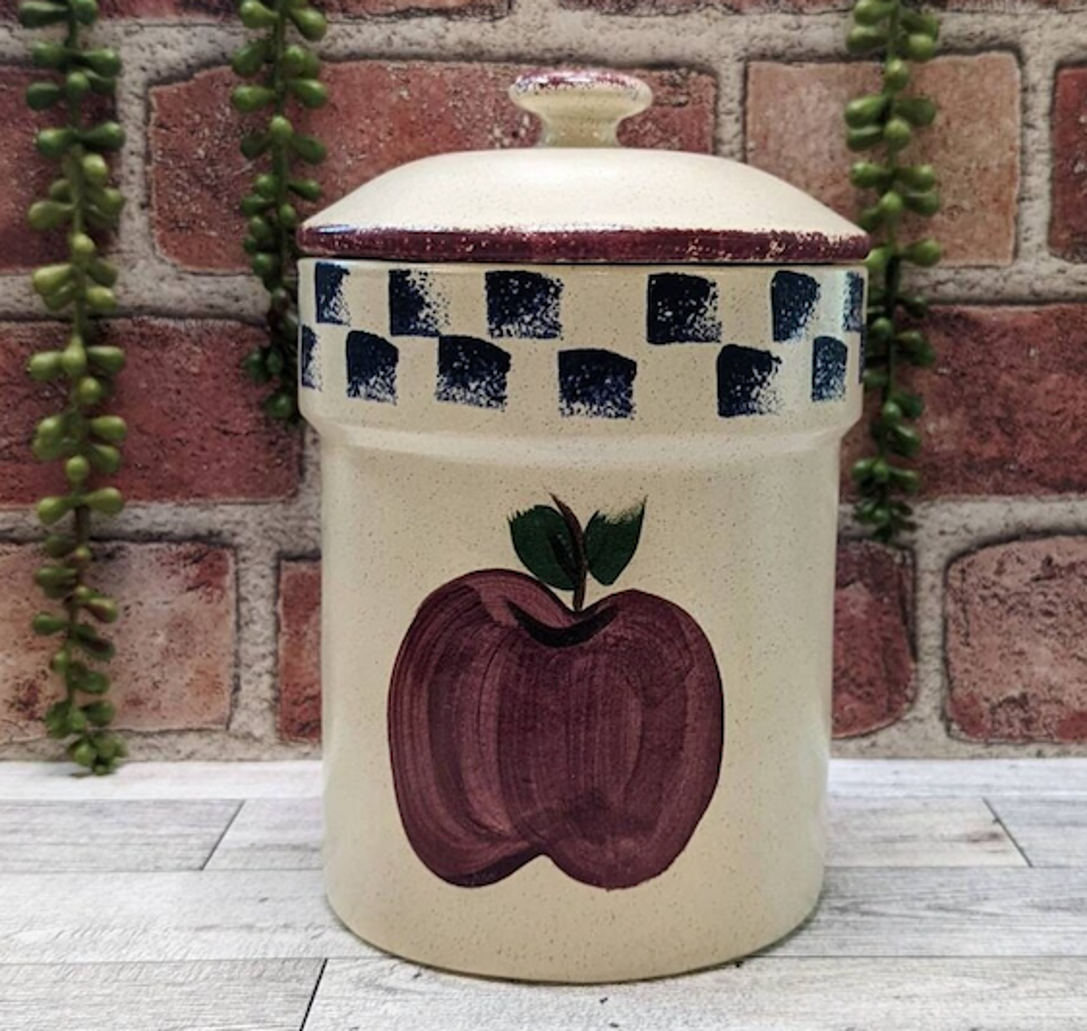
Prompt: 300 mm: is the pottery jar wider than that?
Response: Nope

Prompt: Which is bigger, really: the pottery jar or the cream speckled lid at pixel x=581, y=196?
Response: The pottery jar

